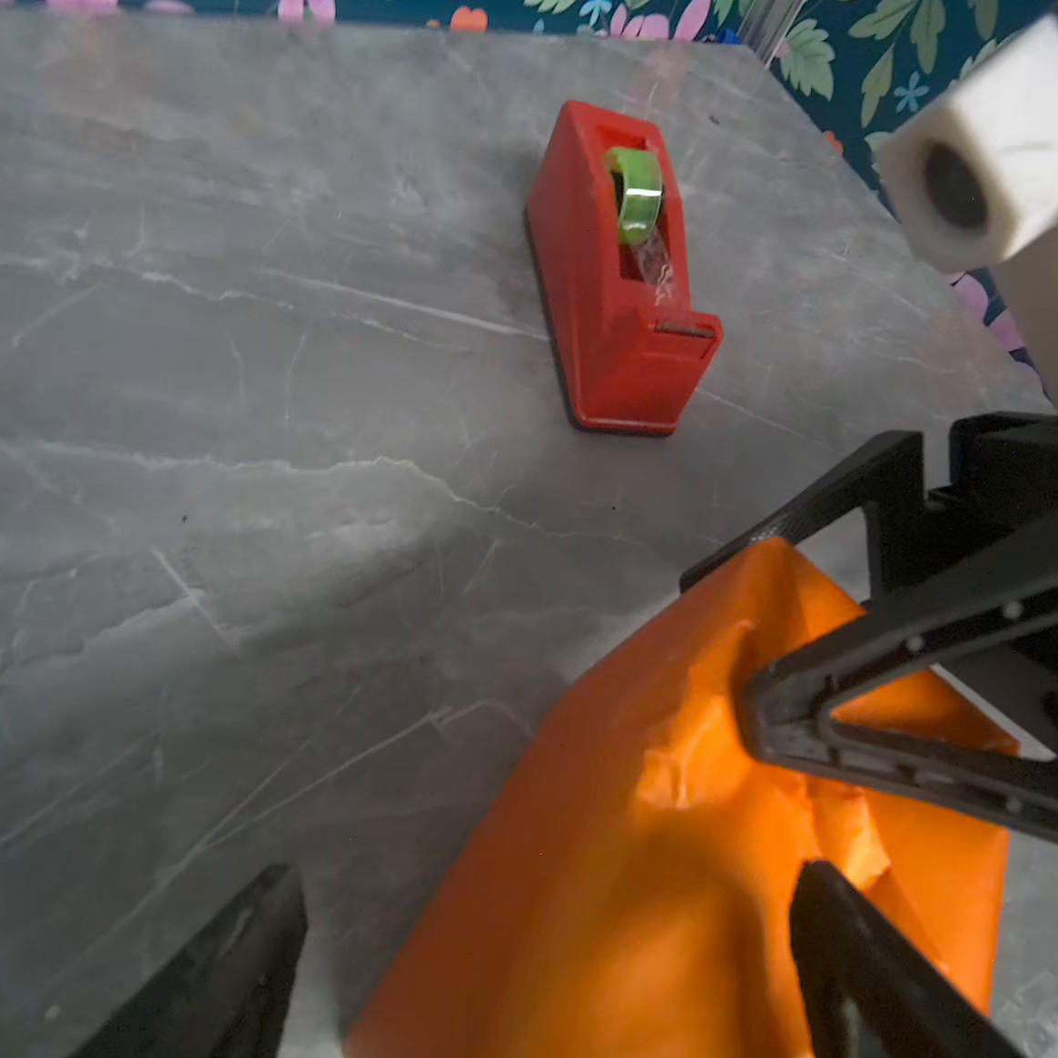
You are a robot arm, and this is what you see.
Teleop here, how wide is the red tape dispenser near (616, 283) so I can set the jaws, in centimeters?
7.9 cm

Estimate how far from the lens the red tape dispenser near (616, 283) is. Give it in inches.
11.4 in

